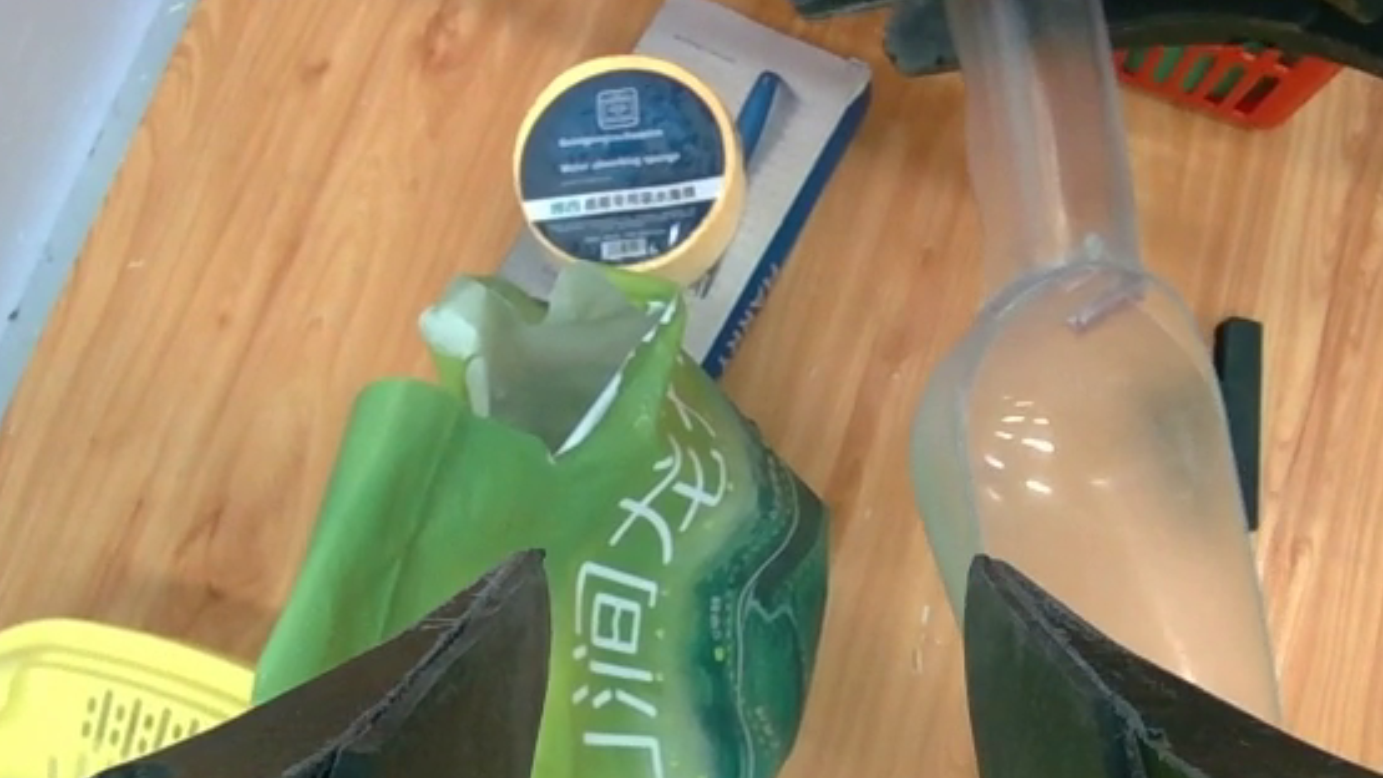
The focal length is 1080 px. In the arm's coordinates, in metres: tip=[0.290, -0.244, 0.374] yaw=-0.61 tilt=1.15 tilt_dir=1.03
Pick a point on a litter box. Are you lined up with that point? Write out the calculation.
Litter box: pixel (63, 701)
Going straight down, the gripper lands at: (866, 683)
Gap right in the picture ≈ -0.320 m
Gap up in the picture ≈ -0.014 m
Picture right, in the arm's axes = (cos(yaw), sin(yaw)) = (cos(-0.61), sin(-0.61)) = (0.820, -0.573)
Picture up, in the arm's axes = (-sin(yaw), cos(yaw)) = (0.573, 0.820)
Move = gap right × picture right + gap up × picture up = -0.320 × (0.820, -0.573) + (-0.014) × (0.573, 0.820) = (-0.270, 0.172) m
Goal = tip + move = (0.290, -0.244) + (-0.270, 0.172) = (0.020, -0.072) m
Length of the move = √((-0.270)² + 0.172²) = 0.320 m
Lined up (within 0.02 m)? 0.320 ≥ 0.02, so no
